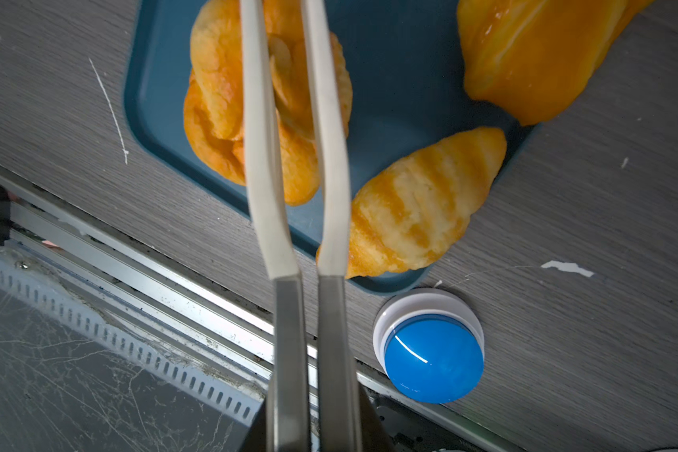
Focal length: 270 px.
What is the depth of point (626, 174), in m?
0.17
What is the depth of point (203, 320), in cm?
26.9
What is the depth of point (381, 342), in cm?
21.7
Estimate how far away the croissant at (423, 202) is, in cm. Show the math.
Actual size: about 6.1 cm
Endpoints: (402, 158), (447, 250)
Size in the image = sqrt((447 - 402)^2 + (250 - 158)^2) = 102 px
Distance = focal length * actual size / size in the image = 270 * 6.1 / 102 = 16.1 cm
